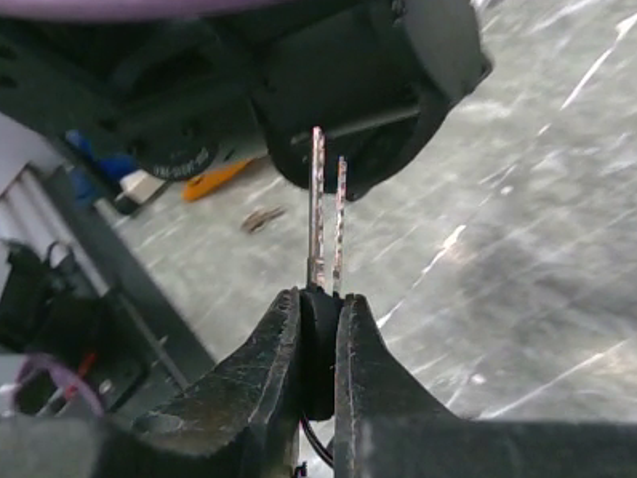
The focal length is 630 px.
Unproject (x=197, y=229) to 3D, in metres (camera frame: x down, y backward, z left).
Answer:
(-0.010, -0.622, 0.118)

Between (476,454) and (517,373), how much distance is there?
1.326 feet

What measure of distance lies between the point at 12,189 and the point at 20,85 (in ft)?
2.387

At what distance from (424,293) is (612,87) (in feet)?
0.683

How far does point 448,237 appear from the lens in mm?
477

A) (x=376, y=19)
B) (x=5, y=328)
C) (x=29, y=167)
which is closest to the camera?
(x=376, y=19)

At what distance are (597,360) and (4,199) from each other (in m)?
0.739

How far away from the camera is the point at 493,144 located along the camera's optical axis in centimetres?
49.0

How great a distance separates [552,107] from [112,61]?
0.386m

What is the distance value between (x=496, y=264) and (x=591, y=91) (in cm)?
15.3

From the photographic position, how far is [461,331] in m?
0.441

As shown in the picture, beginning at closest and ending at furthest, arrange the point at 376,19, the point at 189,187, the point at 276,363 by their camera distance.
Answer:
the point at 276,363
the point at 376,19
the point at 189,187

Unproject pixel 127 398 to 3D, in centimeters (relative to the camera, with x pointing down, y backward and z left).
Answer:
(14.3, -57.3, 17.1)

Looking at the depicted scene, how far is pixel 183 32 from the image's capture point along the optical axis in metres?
0.164

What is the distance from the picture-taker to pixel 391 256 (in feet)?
1.629

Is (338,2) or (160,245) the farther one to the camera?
(160,245)

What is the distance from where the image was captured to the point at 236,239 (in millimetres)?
589

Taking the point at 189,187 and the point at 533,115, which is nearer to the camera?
the point at 533,115

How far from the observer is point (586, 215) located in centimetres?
42.8

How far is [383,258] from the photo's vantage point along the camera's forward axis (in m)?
0.499

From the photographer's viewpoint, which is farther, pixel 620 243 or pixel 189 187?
pixel 189 187

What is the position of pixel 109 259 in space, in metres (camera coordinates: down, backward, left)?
(0.022, -0.673, 0.219)

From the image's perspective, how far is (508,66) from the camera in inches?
20.19
